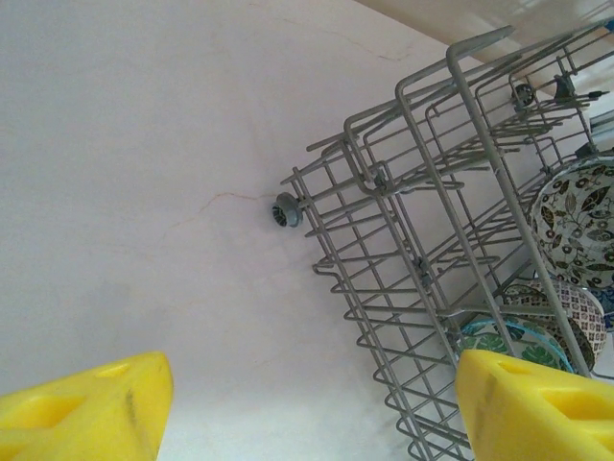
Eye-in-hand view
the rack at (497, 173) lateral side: Right.
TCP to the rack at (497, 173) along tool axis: 4.2 in.
